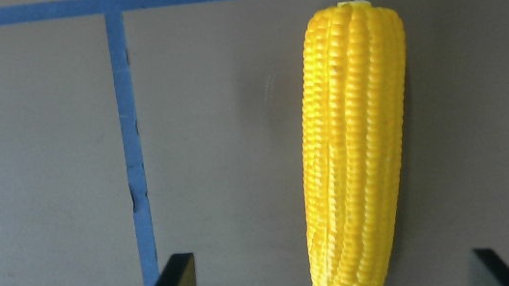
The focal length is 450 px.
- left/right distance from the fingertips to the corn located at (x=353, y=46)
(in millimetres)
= right 15
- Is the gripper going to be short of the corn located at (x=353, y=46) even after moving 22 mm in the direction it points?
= Yes.
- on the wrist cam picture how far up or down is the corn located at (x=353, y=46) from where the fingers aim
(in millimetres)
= up 77
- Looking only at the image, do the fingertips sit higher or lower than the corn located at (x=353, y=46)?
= Lower.
